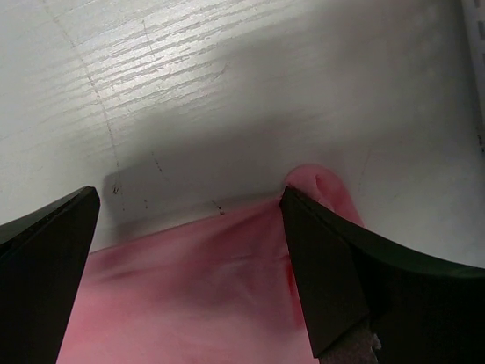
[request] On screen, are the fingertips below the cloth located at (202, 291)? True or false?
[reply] False
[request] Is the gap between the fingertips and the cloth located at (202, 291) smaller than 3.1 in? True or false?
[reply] True
